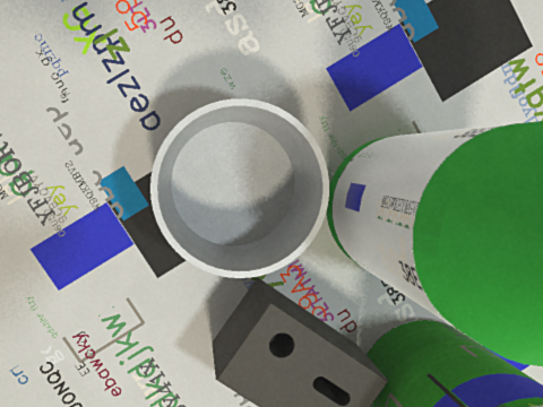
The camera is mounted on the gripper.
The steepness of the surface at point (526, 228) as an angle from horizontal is 63 degrees.
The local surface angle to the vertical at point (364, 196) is 0 degrees.
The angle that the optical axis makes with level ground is 82 degrees.
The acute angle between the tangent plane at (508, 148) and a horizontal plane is 64 degrees.
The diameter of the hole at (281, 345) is 1 centimetre.
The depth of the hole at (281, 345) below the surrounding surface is 2 centimetres.
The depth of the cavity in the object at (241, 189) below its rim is 5 centimetres.
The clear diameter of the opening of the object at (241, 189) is 7 centimetres.
